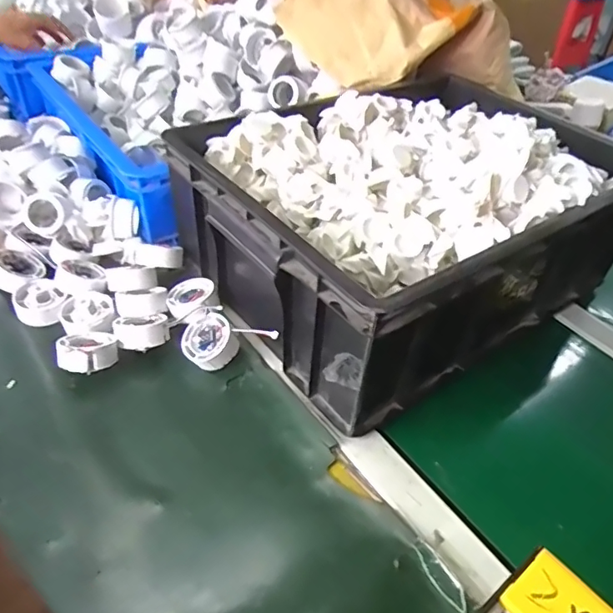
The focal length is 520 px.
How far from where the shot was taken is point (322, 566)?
1.312ft

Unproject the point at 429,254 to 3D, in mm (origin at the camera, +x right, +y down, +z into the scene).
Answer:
(114, -47, 484)

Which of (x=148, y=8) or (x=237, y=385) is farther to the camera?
(x=148, y=8)

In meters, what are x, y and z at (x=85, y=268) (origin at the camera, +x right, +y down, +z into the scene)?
(-0.255, -0.043, 0.612)

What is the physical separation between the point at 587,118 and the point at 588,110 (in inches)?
0.56

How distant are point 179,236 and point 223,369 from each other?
20.3 cm

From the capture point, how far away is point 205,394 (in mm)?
517

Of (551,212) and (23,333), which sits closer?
(551,212)

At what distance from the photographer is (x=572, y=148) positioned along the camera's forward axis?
0.647 meters

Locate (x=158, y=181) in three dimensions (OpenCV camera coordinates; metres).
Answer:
(-0.170, -0.144, 0.613)

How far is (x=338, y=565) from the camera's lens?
40.1 cm

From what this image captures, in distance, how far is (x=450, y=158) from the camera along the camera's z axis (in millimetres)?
562

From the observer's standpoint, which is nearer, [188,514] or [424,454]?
[188,514]

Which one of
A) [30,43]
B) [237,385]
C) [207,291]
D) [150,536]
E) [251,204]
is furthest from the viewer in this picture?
[30,43]

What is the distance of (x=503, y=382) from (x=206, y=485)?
35.6 centimetres

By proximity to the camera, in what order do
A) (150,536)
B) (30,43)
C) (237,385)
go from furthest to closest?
(30,43) > (237,385) > (150,536)

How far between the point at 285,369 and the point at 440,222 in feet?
0.695

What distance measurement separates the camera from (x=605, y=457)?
0.516 meters

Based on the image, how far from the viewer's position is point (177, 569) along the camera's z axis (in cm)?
39.3

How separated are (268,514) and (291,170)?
33.7cm

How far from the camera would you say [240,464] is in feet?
1.493

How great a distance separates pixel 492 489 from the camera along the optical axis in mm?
480

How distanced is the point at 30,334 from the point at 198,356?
20.6 cm
